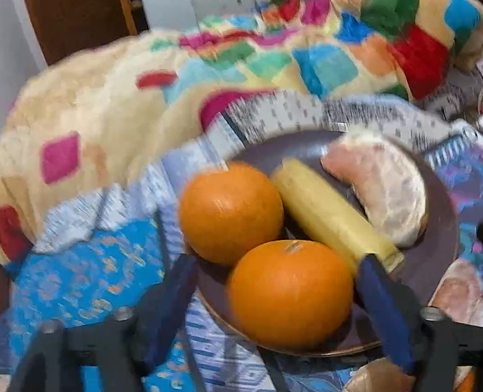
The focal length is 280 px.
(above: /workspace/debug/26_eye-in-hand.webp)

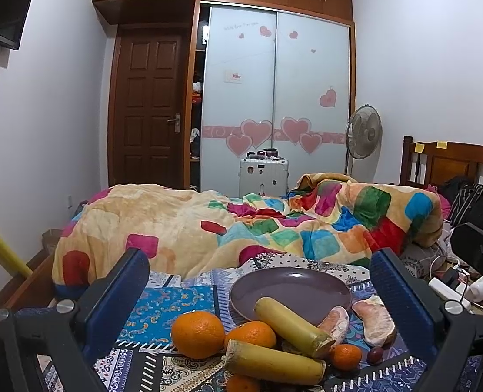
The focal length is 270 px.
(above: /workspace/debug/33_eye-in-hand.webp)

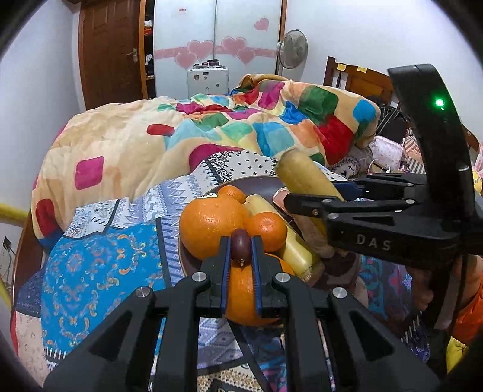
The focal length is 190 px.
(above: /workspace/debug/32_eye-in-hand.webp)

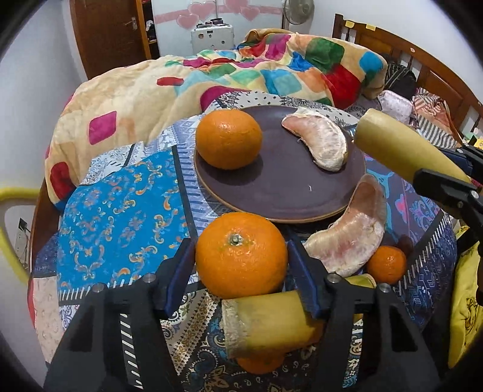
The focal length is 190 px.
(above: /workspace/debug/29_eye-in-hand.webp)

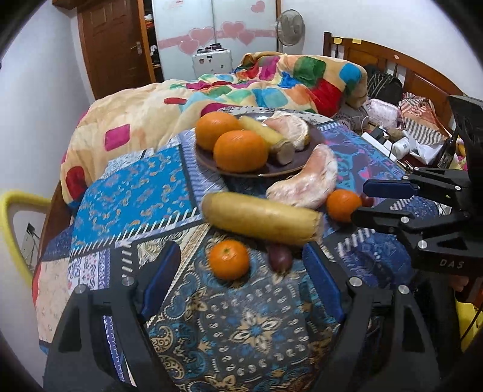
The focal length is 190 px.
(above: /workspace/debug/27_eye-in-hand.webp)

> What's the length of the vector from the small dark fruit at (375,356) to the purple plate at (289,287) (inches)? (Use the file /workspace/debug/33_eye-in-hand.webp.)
Roughly 8.6 inches.
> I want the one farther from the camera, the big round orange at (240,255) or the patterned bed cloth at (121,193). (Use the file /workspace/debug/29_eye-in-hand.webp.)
I think the patterned bed cloth.
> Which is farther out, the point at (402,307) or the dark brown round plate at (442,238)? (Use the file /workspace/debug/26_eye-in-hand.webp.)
The more distant is the dark brown round plate at (442,238).
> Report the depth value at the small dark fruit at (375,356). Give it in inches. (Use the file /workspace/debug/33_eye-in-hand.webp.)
Roughly 10.0 inches.
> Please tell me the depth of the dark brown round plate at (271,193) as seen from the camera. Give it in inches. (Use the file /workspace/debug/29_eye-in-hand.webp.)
7.0 inches or so.
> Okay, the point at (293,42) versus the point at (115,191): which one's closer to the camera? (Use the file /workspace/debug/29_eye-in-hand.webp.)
Pretty sure it's the point at (115,191).
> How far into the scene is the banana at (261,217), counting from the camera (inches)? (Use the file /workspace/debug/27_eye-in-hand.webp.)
Looks like 5.9 inches.
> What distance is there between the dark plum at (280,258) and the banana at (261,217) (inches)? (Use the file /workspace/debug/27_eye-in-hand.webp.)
My estimate is 1.5 inches.
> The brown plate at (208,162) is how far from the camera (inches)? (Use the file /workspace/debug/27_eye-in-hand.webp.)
It's roughly 9.5 inches from the lens.
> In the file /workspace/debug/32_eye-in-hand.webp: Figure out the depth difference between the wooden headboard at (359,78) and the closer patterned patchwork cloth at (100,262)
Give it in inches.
The wooden headboard at (359,78) sits 33.5 inches further back.
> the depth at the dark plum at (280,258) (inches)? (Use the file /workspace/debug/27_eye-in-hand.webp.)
Roughly 5.7 inches from the viewpoint.
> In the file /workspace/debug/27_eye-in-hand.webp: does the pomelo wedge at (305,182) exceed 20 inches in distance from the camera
no
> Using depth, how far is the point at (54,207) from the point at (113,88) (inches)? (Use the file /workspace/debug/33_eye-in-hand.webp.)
Just about 60.1 inches.
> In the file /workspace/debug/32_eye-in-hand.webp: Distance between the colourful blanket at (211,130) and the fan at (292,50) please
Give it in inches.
Roughly 57.2 inches in a straight line.
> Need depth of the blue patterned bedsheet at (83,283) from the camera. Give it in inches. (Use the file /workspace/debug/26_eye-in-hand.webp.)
Looks like 8.1 inches.
